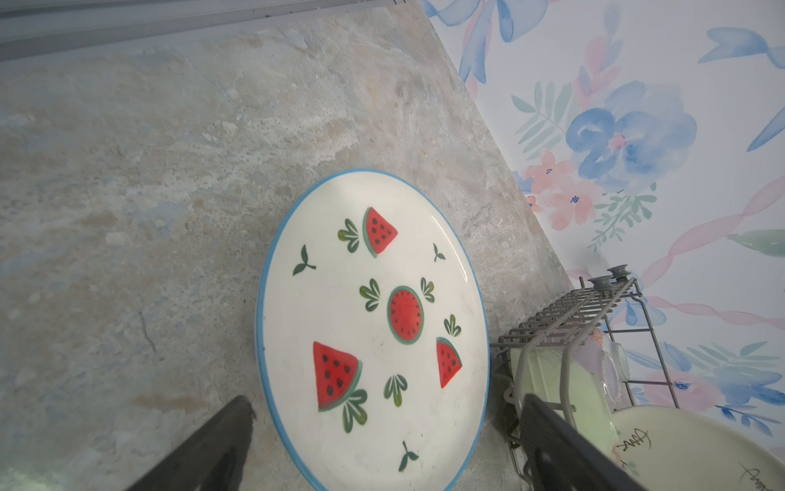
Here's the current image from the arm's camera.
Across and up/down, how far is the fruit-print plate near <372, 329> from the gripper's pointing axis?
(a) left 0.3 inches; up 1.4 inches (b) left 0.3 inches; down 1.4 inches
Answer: b
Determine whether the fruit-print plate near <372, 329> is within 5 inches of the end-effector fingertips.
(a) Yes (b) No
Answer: a
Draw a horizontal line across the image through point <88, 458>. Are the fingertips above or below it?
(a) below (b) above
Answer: b
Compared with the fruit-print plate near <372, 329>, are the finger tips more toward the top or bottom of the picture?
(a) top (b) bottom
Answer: b
